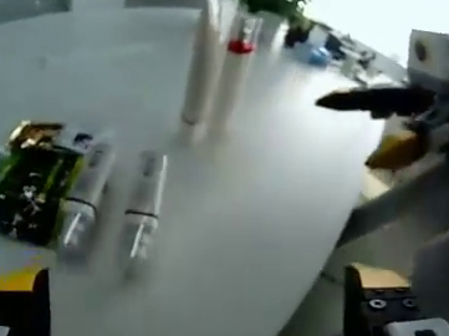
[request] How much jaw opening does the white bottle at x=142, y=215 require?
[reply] 2.6 cm.
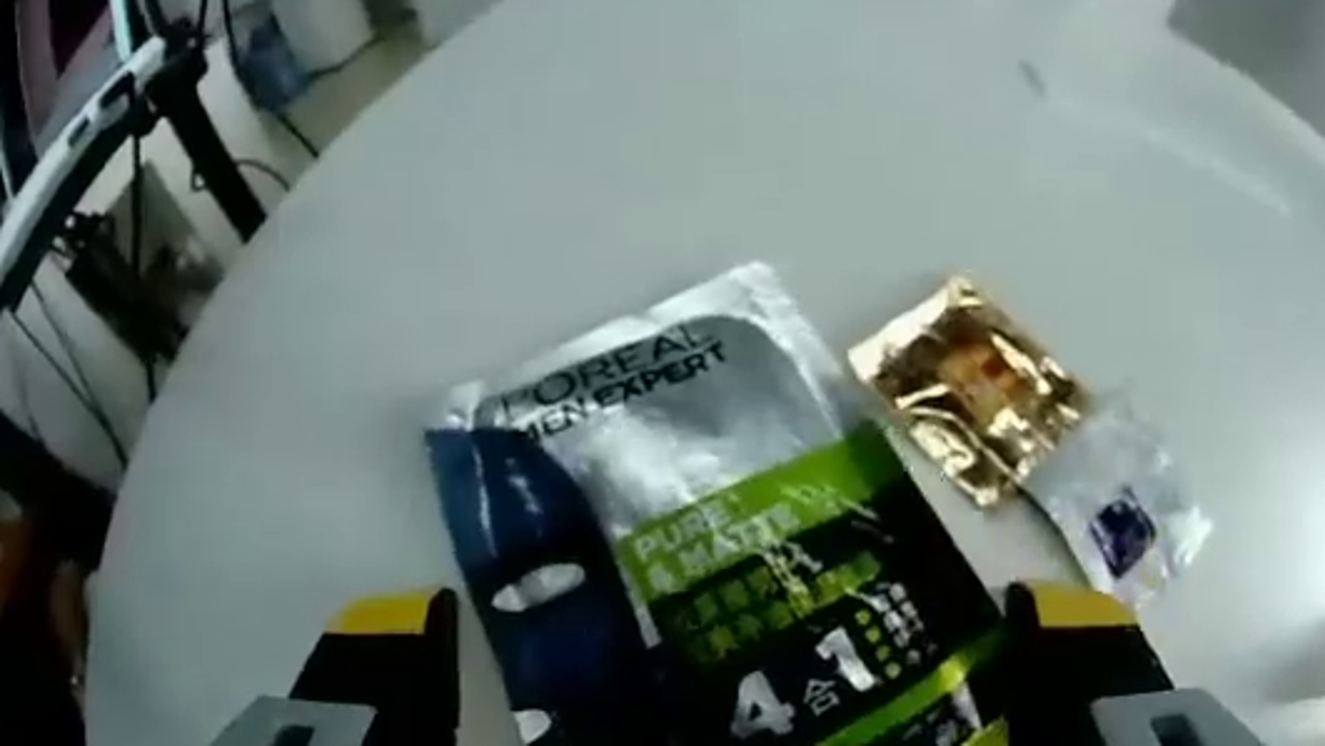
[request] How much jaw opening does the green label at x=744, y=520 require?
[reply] 1.9 cm.
